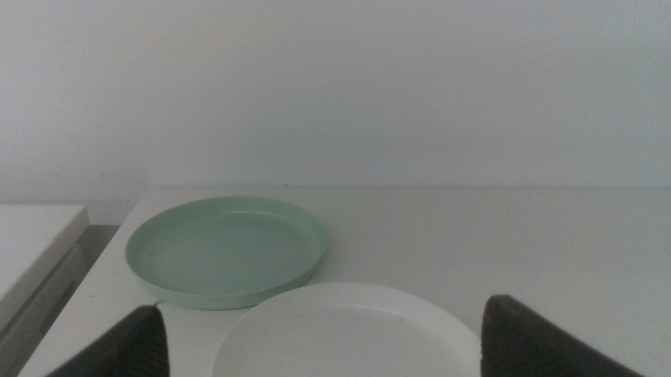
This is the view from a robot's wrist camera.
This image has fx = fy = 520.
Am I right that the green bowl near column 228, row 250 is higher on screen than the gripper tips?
yes
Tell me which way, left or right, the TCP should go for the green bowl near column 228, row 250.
left
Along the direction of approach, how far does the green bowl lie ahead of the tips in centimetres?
34.8 cm
